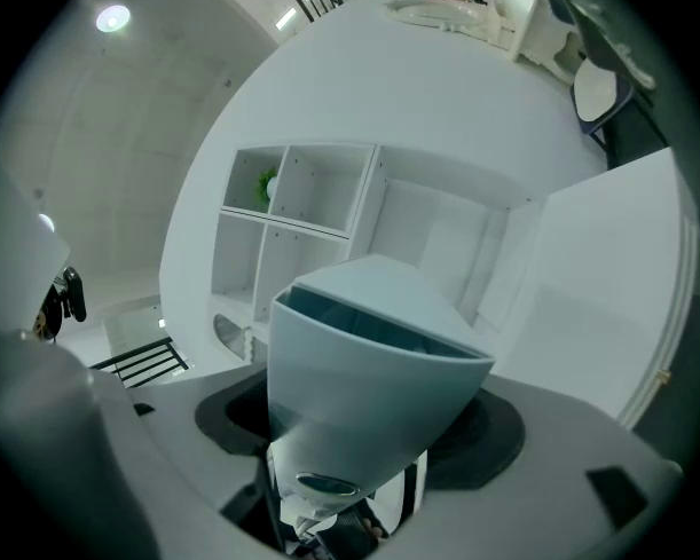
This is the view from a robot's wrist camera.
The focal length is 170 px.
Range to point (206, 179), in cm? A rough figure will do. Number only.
96
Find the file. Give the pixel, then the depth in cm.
(368, 386), 5 cm
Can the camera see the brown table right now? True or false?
False.
